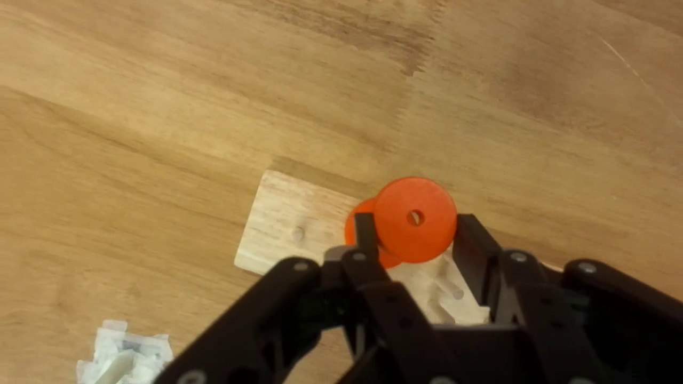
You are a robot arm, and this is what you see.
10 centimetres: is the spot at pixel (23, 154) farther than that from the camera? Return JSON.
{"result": true}
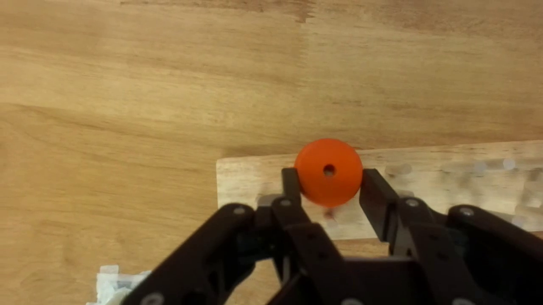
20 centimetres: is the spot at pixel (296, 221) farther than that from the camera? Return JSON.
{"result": false}
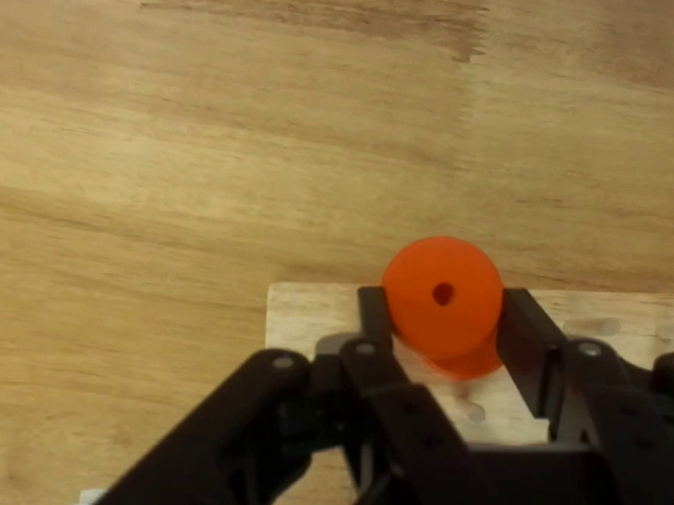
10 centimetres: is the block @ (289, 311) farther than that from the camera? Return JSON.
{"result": true}
